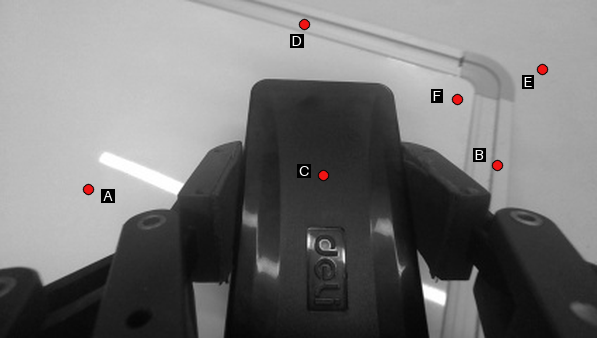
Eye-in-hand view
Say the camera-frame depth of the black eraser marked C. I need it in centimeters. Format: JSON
{"value_cm": 8.4}
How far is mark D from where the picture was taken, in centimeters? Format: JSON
{"value_cm": 15.7}
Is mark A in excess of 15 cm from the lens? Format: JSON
{"value": false}
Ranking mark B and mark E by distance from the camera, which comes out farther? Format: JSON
{"value": "mark E"}
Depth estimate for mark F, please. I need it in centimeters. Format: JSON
{"value_cm": 14.4}
